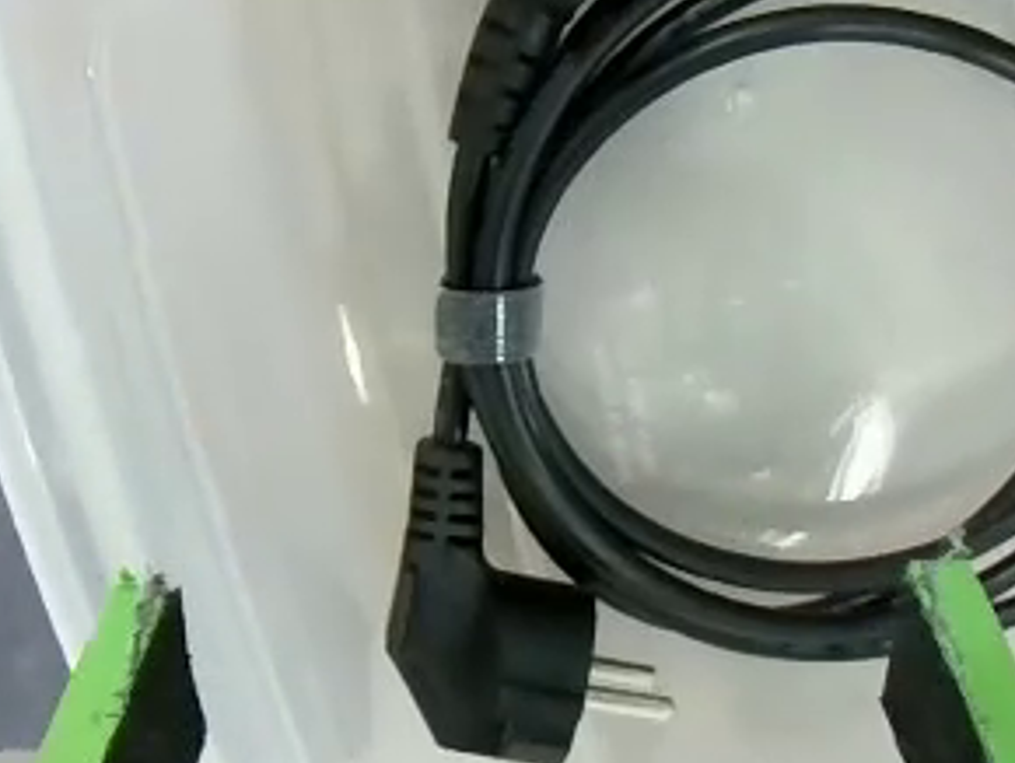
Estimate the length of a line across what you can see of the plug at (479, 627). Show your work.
True size ≈ 3.2 cm
Endpoints: (406, 684), (540, 581)
Size in pixels = √((540 − 406)² + (684 − 581)²) = 169 px
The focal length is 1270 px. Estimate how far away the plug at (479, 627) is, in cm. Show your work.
Distance = focal length × true size / size in pixels = 1270 × 3.2 / 169 = 24.0 cm
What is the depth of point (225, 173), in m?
0.238
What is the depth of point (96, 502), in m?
0.162
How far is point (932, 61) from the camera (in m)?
0.242
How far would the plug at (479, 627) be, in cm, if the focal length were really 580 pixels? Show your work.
Distance = focal length × true size / size in pixels = 580 × 3.2 / 169 = 11.0 cm
